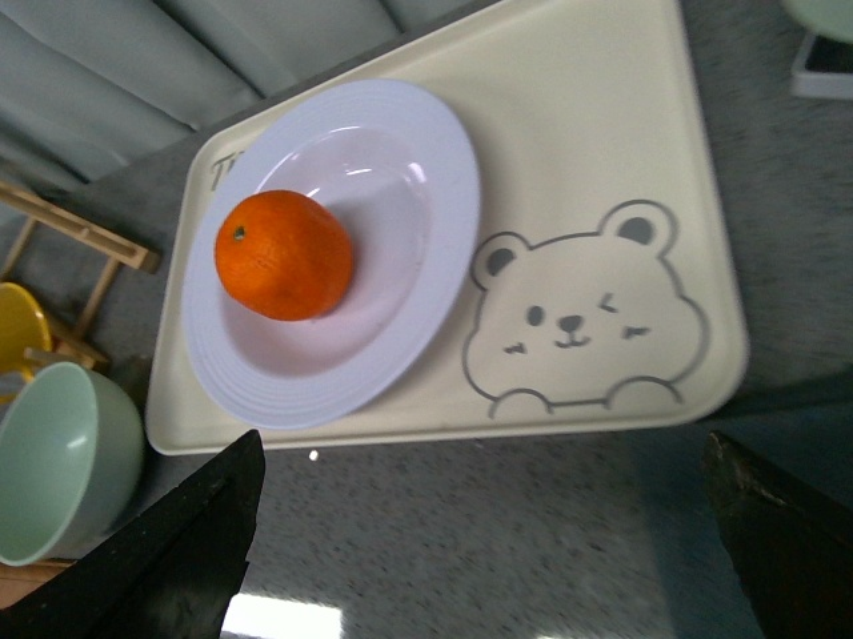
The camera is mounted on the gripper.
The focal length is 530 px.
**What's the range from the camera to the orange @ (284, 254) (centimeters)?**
28.7 centimeters.

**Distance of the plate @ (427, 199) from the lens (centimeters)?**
30.3 centimeters.

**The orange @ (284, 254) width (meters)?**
0.078 meters.

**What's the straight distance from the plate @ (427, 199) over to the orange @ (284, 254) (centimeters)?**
8.6 centimeters.

